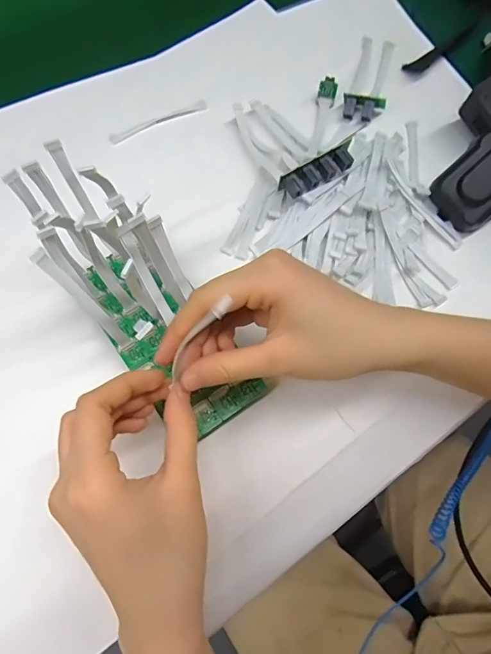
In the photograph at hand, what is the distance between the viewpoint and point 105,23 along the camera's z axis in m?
1.828

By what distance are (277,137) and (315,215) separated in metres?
0.089

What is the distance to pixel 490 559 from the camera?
0.434 meters

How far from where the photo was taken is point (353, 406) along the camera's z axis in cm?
30.7

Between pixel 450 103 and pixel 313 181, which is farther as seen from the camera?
pixel 450 103

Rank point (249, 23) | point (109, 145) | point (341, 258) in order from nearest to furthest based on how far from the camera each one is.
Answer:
point (341, 258) < point (109, 145) < point (249, 23)

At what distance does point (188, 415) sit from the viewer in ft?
0.804

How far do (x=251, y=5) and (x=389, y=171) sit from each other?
23.6 centimetres

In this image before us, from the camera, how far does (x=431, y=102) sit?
40.5 centimetres

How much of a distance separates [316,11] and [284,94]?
4.56 inches

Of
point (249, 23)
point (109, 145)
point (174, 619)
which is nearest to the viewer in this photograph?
point (174, 619)

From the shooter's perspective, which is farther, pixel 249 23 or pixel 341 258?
pixel 249 23

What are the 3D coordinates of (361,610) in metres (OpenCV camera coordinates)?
(0.113, 0.276, 0.433)

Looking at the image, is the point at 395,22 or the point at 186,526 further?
the point at 395,22

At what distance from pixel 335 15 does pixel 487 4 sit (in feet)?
0.510

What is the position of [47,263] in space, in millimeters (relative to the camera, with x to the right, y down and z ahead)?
(-111, -35, 250)

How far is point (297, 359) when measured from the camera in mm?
233

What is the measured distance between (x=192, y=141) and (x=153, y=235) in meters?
0.168

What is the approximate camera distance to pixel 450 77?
1.369 ft

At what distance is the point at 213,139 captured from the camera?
1.265 feet

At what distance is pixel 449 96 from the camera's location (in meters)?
0.408

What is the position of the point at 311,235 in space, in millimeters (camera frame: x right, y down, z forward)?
(52, -72, 348)

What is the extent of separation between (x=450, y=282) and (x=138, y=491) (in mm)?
270
